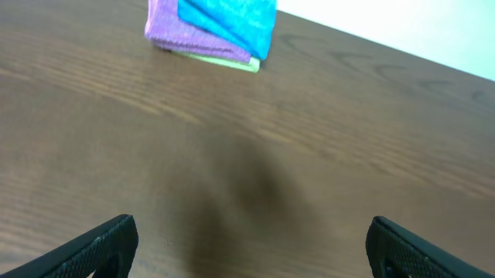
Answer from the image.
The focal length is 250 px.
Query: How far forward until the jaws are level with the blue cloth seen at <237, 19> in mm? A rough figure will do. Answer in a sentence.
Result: For the fingertips to be even with the blue cloth seen at <237, 19>, the arm must advance 337 mm.
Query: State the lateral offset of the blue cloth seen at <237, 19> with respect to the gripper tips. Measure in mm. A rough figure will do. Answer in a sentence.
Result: The lateral move that lines the hand up with the blue cloth seen at <237, 19> is 17 mm left.
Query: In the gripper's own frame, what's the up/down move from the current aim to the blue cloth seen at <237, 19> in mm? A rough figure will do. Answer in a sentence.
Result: The TCP, moving up or down in the tool frame to center on the blue cloth seen at <237, 19>, needs to go 69 mm up.
